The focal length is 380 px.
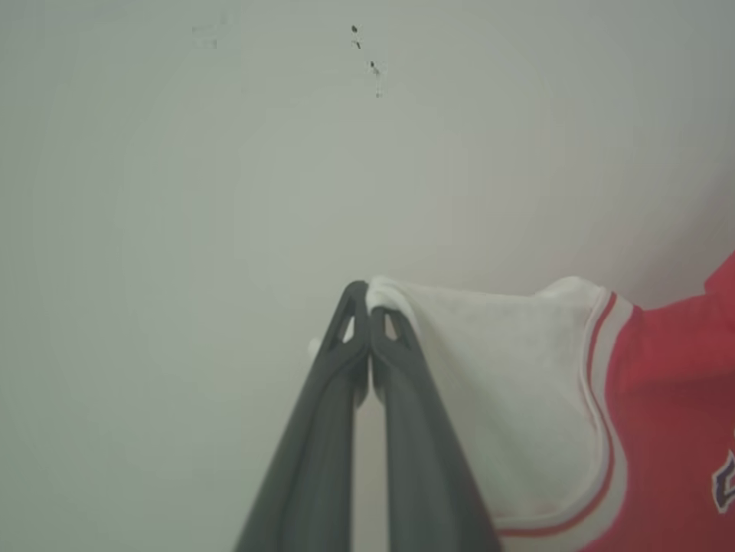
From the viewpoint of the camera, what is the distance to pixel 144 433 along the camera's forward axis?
0.325 metres

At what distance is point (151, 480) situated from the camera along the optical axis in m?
0.331

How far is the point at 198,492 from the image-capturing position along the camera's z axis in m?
0.339

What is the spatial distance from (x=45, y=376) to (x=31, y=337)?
0.109ft

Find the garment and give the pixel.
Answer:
(710, 344)

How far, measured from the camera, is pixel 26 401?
0.304 m

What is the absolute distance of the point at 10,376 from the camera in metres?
0.301

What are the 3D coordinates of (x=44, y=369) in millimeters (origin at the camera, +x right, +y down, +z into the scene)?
(-258, 74, 304)

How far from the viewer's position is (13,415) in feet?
0.999

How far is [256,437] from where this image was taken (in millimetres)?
341

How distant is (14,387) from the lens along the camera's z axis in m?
0.302

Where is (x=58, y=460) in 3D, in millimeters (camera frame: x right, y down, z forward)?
(-255, 152, 313)

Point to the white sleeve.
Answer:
(511, 382)
